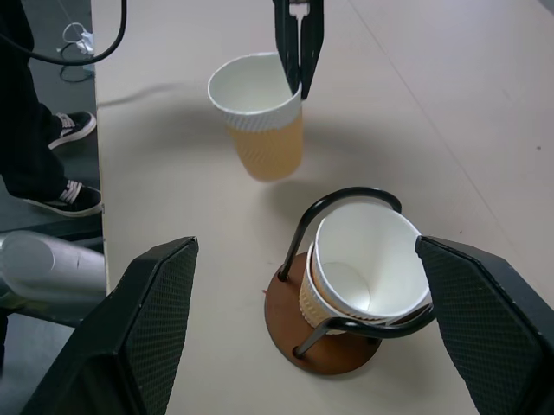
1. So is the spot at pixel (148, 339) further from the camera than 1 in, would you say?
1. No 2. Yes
2
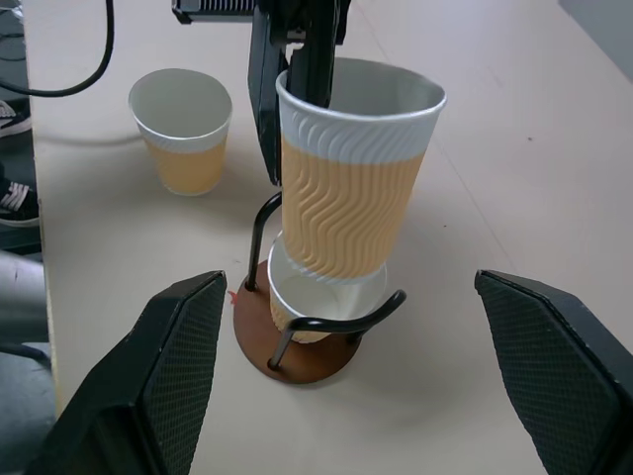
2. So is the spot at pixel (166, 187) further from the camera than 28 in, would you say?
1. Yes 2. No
2
